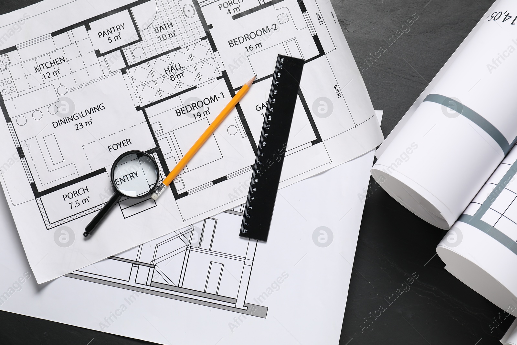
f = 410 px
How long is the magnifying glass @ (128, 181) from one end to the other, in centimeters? 11.7
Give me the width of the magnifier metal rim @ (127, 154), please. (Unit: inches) 2.2
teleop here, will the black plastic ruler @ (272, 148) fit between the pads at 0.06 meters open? Yes
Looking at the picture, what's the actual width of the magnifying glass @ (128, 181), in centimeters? 5.2
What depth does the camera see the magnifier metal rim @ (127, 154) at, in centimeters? 45.7
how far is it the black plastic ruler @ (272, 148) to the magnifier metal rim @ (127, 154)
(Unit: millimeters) 164
